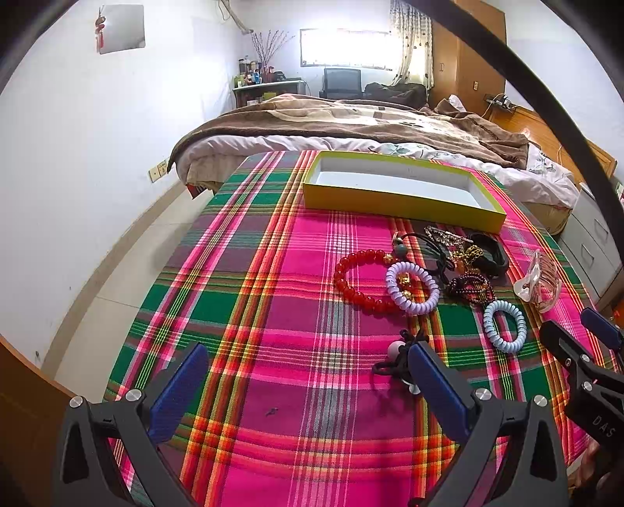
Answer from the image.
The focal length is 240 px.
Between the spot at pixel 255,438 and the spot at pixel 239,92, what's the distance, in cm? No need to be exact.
295 cm
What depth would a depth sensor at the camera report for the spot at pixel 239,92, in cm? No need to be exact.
204 cm
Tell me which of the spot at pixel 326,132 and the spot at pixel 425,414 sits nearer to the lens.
the spot at pixel 425,414
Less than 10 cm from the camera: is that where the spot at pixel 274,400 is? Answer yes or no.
no
